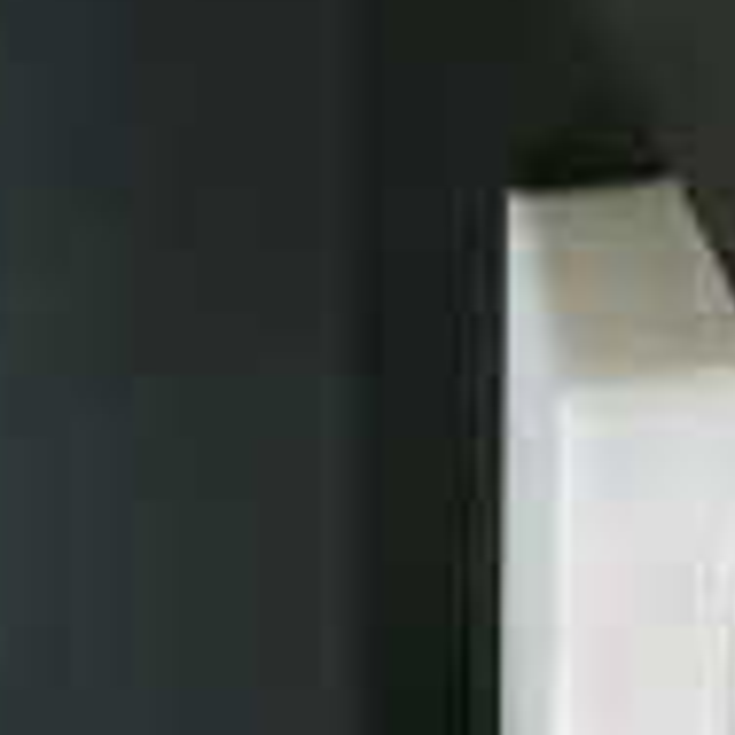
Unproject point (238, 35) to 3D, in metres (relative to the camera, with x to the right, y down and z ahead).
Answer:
(-0.014, -0.021, 0.138)

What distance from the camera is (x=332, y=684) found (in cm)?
16.0

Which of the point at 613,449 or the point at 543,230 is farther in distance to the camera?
the point at 543,230

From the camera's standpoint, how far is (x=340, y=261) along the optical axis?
0.15 meters

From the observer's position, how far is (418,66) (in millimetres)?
140

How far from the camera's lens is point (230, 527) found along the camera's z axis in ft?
0.50

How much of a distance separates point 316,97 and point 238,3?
0.035 ft

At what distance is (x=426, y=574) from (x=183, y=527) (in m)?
0.03

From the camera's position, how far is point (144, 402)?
0.15 meters

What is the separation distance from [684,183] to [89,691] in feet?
0.27

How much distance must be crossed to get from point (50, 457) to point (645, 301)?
0.07 m

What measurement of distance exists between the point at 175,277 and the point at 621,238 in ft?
0.17

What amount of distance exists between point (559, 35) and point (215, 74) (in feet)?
0.13

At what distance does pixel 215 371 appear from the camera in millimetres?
148

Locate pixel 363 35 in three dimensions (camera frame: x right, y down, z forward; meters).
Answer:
(0.000, -0.021, 0.139)

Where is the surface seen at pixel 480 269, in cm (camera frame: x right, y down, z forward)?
(1.4, -0.7, 14.7)

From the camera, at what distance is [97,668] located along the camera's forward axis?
0.16m

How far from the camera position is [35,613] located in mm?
154

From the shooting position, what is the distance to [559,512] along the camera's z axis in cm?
12.2
